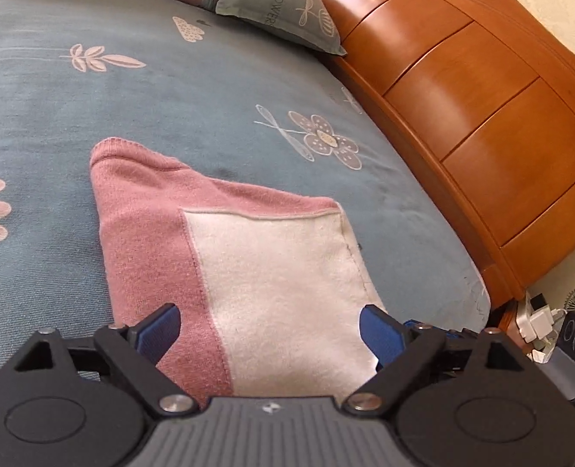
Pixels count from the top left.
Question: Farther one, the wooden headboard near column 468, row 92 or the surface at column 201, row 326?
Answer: The wooden headboard near column 468, row 92.

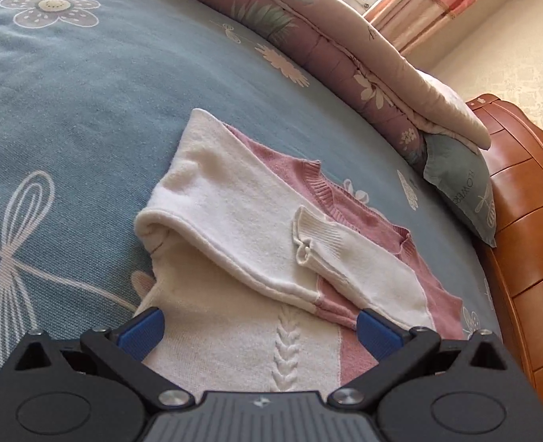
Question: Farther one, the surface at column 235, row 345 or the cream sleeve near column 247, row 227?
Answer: The cream sleeve near column 247, row 227.

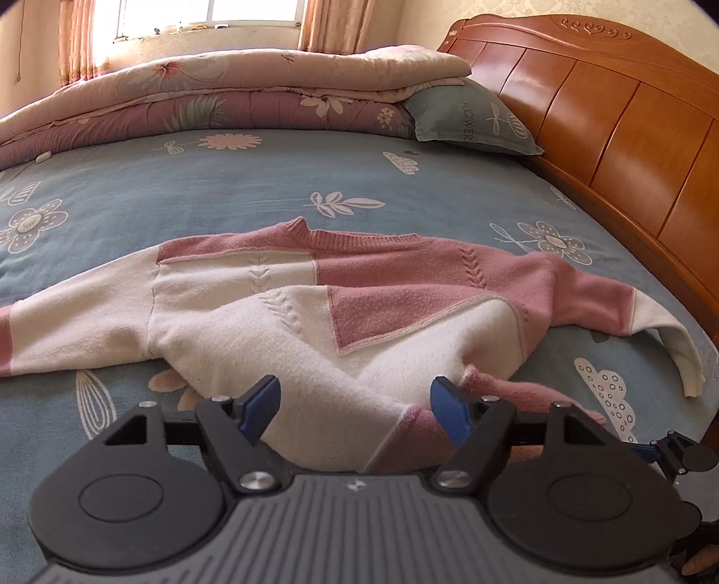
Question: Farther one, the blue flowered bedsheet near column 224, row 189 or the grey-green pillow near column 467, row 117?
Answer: The grey-green pillow.

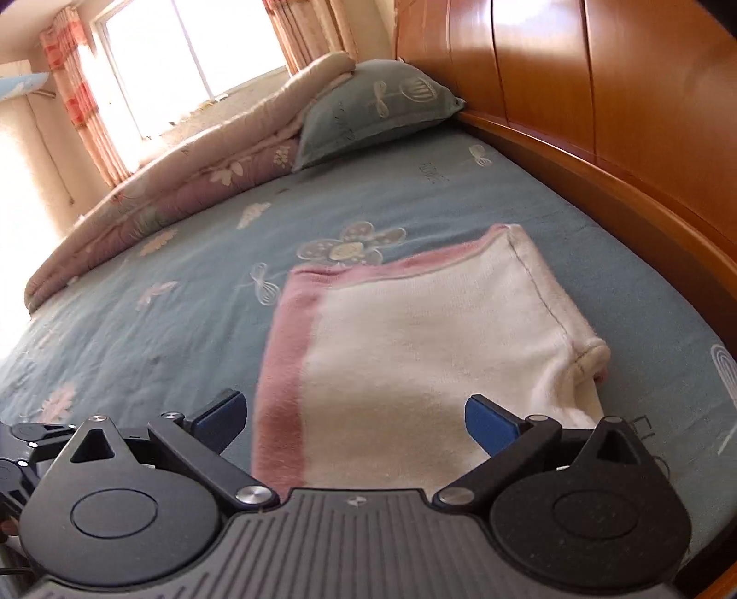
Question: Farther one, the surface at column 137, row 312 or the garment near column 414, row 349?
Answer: The surface at column 137, row 312.

